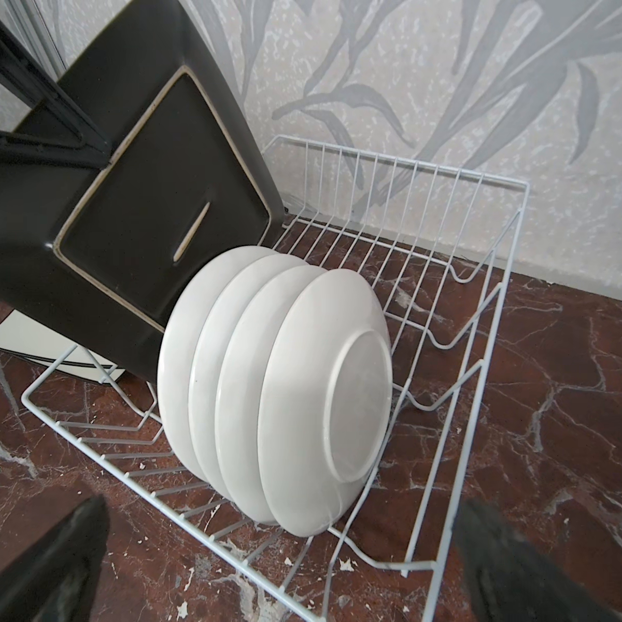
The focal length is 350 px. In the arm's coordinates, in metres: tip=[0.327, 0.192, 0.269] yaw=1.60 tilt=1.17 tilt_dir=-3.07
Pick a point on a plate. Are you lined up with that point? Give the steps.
Plate: pixel (328, 374)
Going straight down, the gripper lands at: (305, 591)
Error right in the image ≈ 0.027 m
Error up in the image ≈ 0.098 m
Image right, in the arm's axes = (cos(yaw), sin(yaw)) = (cos(1.60), sin(1.60)) = (-0.029, 1.000)
Image up, in the arm's axes = (-sin(yaw), cos(yaw)) = (-1.000, -0.029)
Move = error right × image right + error up × image up = 0.027 × (-0.029, 1.000) + 0.098 × (-1.000, -0.029) = (-0.099, 0.024) m
Target = tip + move = (0.327, 0.192) + (-0.099, 0.024) = (0.228, 0.216) m
Distance to move = √((-0.099)² + 0.024²) = 0.102 m
Lined up (within 0.02 m)? 0.102 ≥ 0.02, so no
